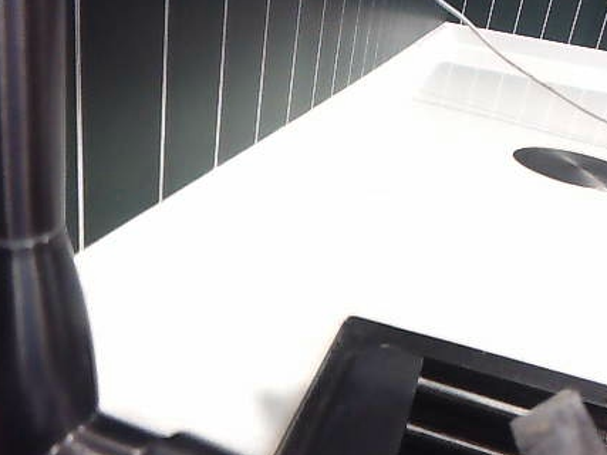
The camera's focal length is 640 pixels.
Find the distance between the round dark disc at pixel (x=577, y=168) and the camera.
Approx. 81.7 cm.
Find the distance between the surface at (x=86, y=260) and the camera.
Approx. 32.6 cm.
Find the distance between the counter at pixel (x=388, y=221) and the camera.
Approx. 57.3 cm.
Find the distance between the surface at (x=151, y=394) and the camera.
Approx. 32.1 cm.
